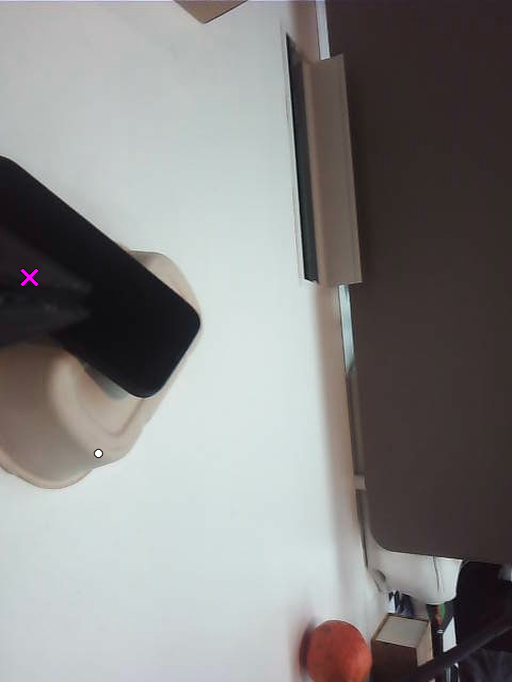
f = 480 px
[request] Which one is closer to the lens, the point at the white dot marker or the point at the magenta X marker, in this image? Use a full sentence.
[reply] In the depth comparison of the point at the white dot marker and the point at the magenta X marker, the closer one is the point at the magenta X marker.
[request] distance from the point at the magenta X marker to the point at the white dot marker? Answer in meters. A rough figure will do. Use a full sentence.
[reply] The segment joining the point at the magenta X marker and the point at the white dot marker has a length of 0.23 meters.
